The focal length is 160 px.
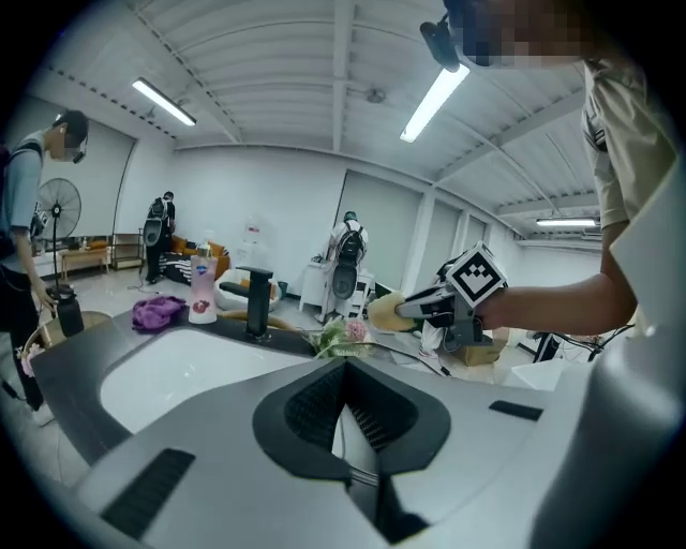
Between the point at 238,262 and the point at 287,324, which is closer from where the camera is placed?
the point at 287,324

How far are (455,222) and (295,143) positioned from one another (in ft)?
11.710

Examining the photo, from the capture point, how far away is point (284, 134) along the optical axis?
2.268 meters

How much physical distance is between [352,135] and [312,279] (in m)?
2.415

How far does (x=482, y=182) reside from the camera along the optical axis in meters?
2.155

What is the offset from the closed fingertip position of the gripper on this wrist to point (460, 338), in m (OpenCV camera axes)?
(0.184, 0.048, 0.110)

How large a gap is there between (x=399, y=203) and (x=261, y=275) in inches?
127.52

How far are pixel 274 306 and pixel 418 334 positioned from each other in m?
2.352

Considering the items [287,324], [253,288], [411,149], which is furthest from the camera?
[411,149]

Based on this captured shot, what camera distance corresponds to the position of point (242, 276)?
2313 millimetres

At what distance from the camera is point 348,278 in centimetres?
209.3

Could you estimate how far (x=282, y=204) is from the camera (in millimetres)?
2676

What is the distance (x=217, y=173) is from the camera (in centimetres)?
243.0

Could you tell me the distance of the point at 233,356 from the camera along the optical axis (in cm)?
30.5

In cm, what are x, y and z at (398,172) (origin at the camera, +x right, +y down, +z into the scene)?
(106.3, -199.6, 269.8)

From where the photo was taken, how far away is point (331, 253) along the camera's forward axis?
2.277 m

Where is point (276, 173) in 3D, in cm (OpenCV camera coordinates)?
(-123.1, -190.5, 256.9)

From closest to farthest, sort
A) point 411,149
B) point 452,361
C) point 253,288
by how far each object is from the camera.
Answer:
point 253,288
point 452,361
point 411,149

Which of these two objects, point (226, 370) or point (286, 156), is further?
point (286, 156)

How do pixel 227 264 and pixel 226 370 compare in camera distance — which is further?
pixel 227 264

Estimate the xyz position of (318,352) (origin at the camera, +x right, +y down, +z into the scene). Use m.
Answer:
(-0.059, 0.190, 0.379)

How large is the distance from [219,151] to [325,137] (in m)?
2.259

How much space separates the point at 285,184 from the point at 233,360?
10.107 feet

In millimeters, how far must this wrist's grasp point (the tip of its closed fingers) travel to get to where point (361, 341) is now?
313

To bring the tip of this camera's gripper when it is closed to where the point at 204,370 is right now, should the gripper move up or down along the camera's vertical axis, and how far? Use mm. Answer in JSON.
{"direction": "down", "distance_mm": 136}

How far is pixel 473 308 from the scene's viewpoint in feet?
0.617

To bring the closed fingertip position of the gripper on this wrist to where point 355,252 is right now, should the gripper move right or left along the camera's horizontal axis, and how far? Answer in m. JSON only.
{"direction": "right", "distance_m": 0.157}
